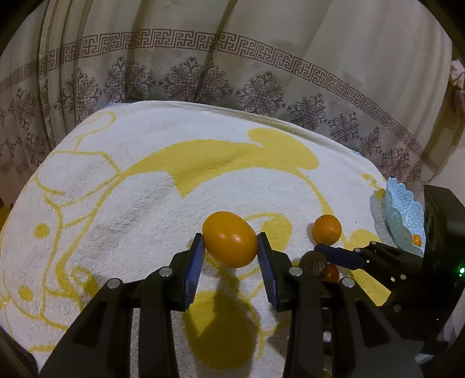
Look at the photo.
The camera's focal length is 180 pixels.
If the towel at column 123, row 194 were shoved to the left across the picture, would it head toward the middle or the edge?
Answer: the edge
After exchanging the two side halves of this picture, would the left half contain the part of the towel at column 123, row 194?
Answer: no
